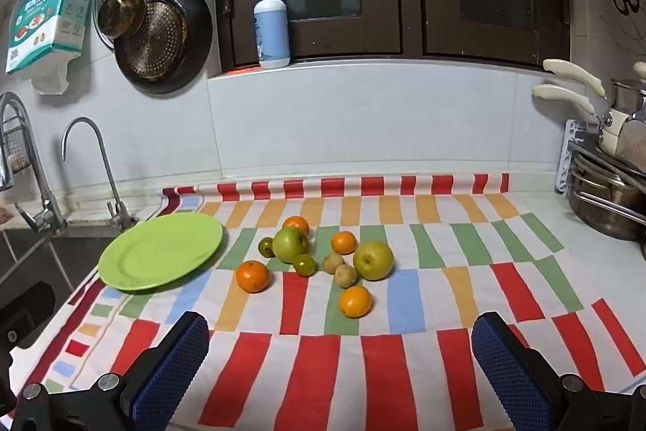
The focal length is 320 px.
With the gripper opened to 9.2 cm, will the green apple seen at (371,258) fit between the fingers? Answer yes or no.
Yes.
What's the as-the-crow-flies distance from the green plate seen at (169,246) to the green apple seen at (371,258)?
33.5 cm.
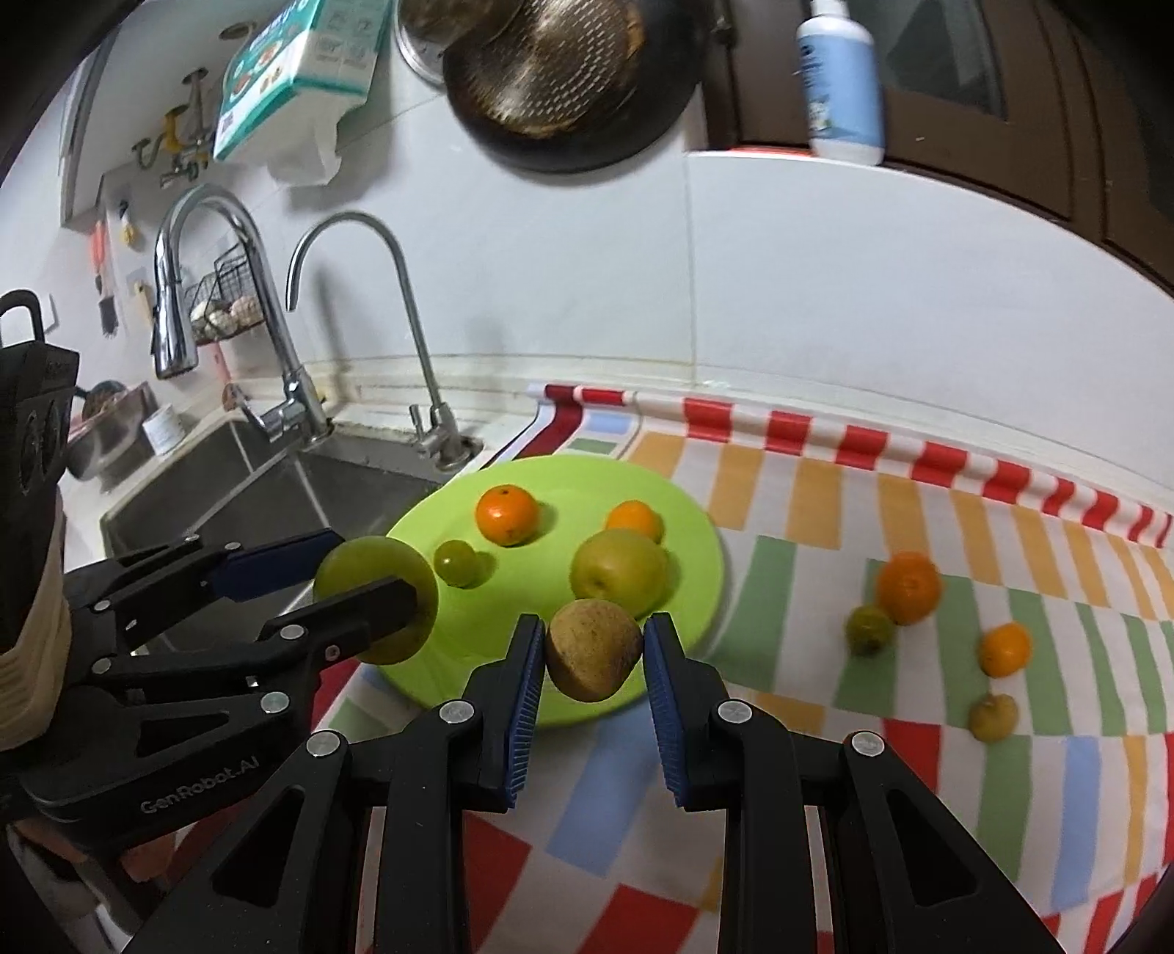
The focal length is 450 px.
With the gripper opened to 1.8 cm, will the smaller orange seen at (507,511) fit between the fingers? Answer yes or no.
No.
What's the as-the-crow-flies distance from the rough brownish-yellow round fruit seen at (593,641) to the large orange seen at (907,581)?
19.6 cm.
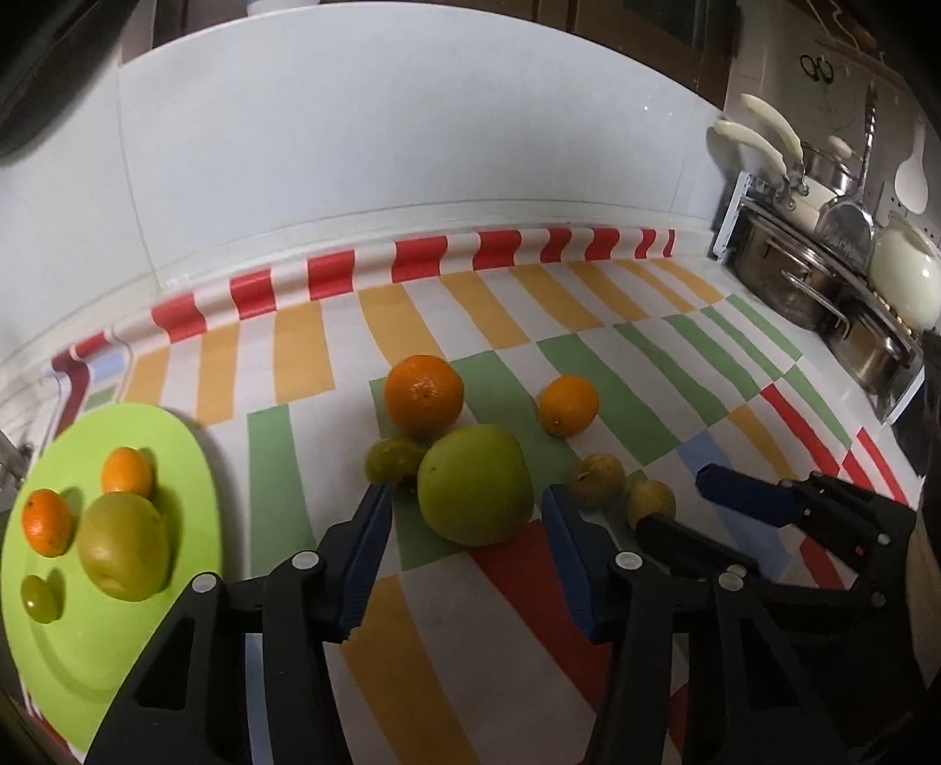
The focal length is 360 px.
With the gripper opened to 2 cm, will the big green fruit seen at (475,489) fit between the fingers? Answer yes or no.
No.
